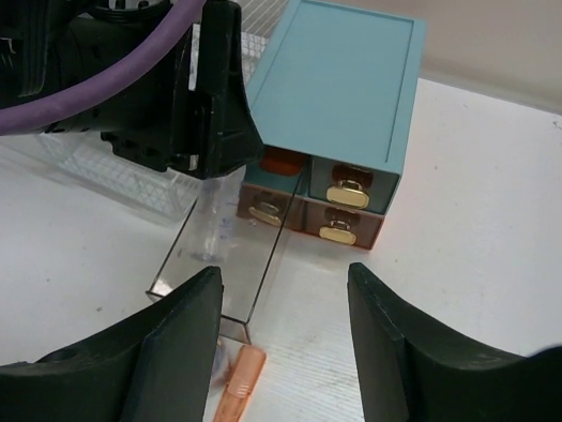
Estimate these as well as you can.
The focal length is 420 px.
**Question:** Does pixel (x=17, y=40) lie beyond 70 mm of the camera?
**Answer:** Yes

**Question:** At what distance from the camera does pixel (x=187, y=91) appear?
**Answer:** 231 mm

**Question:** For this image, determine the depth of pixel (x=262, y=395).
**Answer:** 399 mm

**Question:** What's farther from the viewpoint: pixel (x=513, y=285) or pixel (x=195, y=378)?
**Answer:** Pixel (x=513, y=285)

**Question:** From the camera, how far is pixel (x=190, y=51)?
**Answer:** 222 mm

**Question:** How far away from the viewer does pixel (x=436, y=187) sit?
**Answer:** 533 mm

